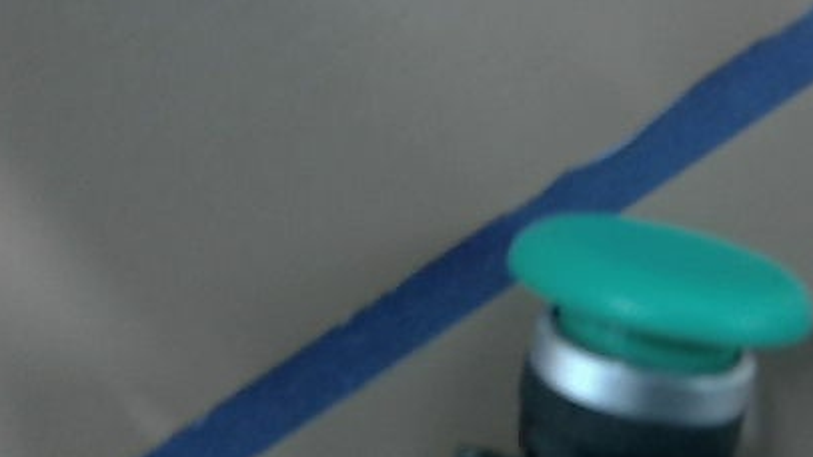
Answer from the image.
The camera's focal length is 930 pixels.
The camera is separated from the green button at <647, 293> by 103 millimetres.
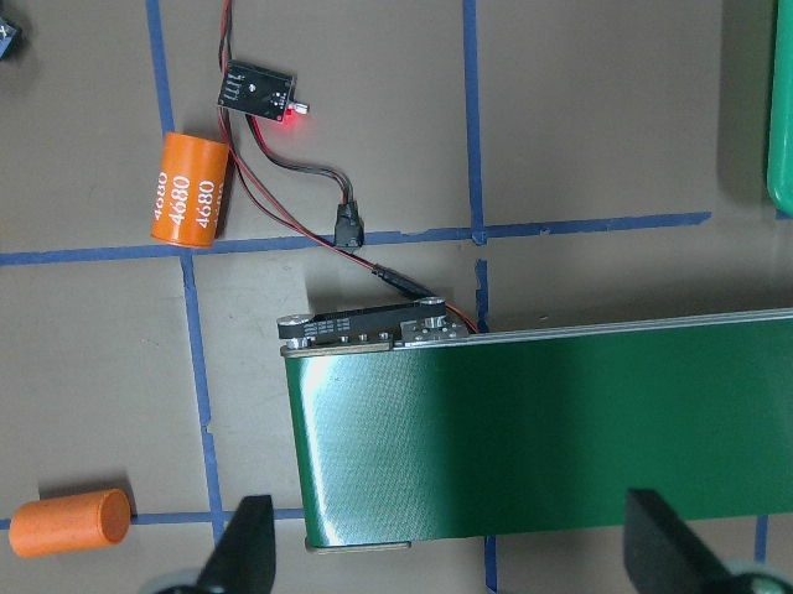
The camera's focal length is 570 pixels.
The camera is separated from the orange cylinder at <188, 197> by 421 millimetres.
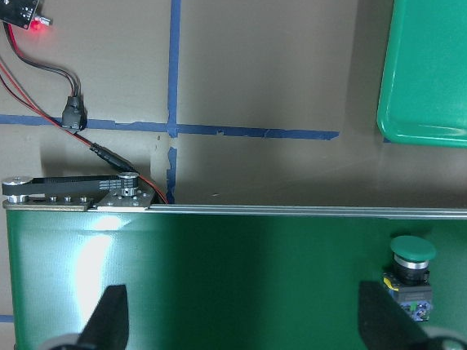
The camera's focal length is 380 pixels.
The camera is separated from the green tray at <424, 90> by 417 millimetres.
